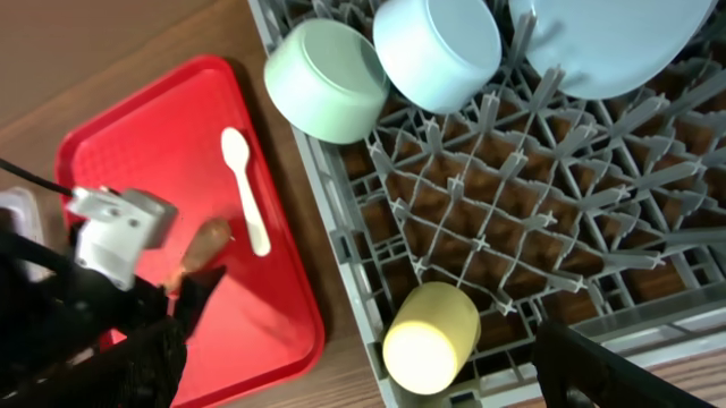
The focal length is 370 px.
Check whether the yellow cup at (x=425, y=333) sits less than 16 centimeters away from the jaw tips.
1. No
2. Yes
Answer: 1
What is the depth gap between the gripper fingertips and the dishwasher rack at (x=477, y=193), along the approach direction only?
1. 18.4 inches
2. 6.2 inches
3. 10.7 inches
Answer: 3
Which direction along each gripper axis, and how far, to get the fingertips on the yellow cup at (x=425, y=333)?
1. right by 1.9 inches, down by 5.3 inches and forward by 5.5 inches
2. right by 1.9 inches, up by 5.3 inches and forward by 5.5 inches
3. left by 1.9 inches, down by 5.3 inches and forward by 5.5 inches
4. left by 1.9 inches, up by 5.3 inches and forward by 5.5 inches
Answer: 1
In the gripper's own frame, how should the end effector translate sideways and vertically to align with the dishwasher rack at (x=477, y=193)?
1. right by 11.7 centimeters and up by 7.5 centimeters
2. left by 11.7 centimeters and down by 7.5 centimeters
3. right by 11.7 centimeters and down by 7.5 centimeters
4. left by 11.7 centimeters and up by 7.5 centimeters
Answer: 3
